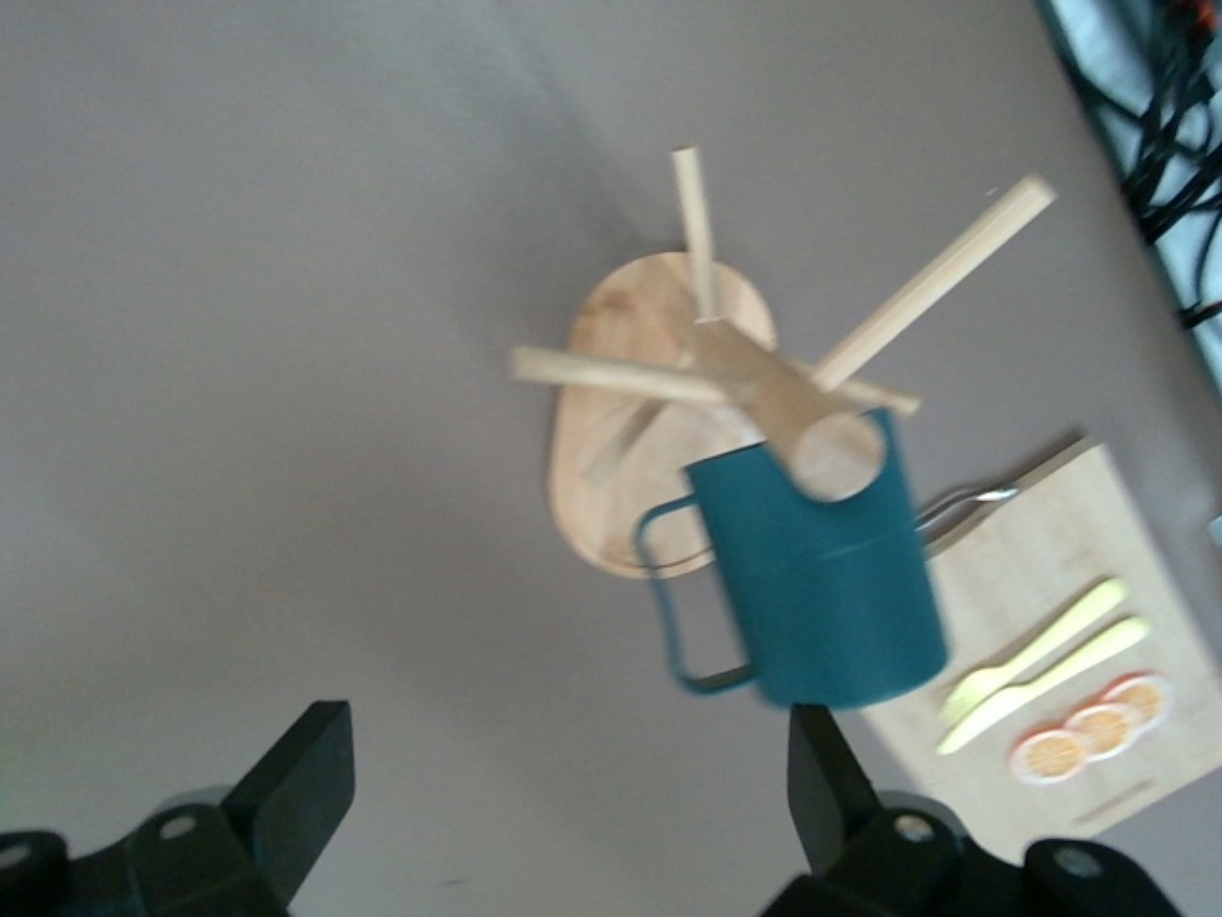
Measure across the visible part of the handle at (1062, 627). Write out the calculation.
Actual size ≈ 10.6 cm
Opposite edges: (1004, 672), (1123, 582)
Size in the image = sqrt((1123 - 1004)^2 + (672 - 582)^2) = 149 px
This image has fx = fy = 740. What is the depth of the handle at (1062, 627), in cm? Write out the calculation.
Distance from the camera = focal length * actual size / size in the image = 740 * 10.6 / 149 = 52.6 cm
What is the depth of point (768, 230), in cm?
45.6
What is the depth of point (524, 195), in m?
0.44
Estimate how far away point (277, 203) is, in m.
0.43
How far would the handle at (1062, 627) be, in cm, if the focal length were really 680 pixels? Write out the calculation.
Distance from the camera = focal length * actual size / size in the image = 680 * 10.6 / 149 = 48.4 cm
